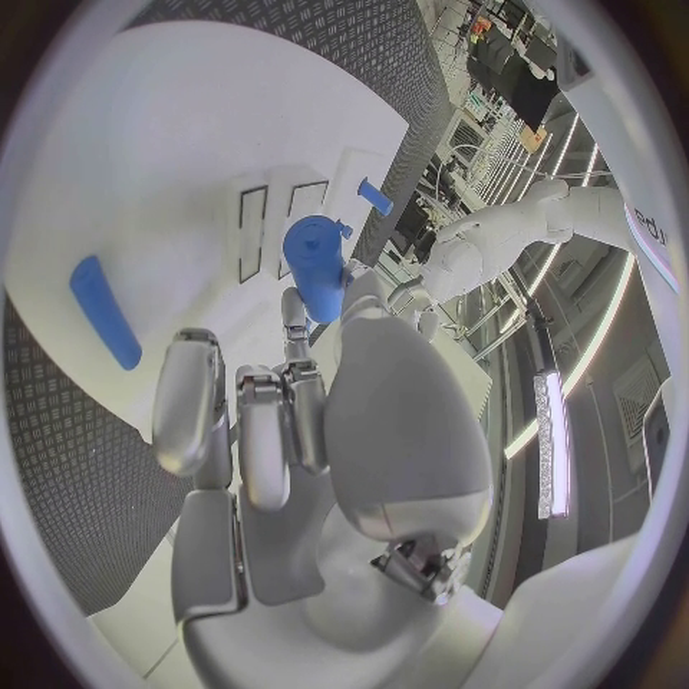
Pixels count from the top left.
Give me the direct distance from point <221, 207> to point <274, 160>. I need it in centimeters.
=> About 4.0 centimeters.
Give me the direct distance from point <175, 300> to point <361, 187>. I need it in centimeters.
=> About 21.0 centimeters.
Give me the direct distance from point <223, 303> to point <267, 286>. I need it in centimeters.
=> About 5.3 centimeters.
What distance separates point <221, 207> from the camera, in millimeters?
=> Close to 86 millimeters.
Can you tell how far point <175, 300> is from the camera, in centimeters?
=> Roughly 9.1 centimeters from the viewpoint.
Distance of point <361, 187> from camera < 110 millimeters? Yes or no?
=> No
